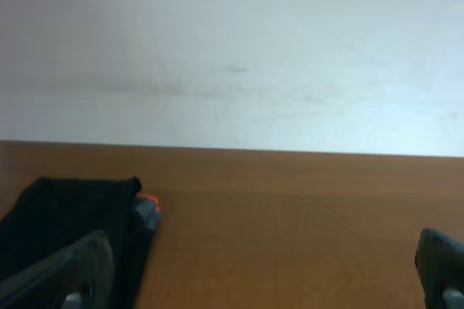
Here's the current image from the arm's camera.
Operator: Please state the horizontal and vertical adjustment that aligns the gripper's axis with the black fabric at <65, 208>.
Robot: left: 255 mm / down: 183 mm
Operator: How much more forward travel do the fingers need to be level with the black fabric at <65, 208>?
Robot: approx. 241 mm
